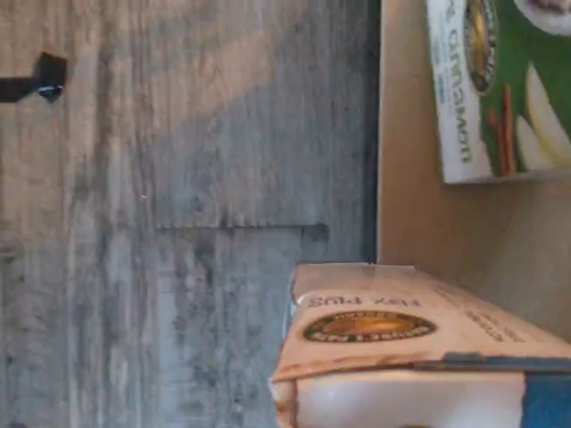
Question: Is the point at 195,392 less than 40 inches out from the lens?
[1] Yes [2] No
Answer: 1

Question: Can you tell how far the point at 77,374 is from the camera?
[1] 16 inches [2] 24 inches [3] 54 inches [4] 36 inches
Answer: 1

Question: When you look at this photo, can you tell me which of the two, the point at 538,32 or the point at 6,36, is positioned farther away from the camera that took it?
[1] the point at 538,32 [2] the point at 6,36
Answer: 2

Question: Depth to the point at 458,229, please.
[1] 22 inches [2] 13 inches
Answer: 2

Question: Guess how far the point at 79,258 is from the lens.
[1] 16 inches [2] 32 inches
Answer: 1

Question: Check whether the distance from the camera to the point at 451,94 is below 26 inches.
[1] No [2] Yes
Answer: 2

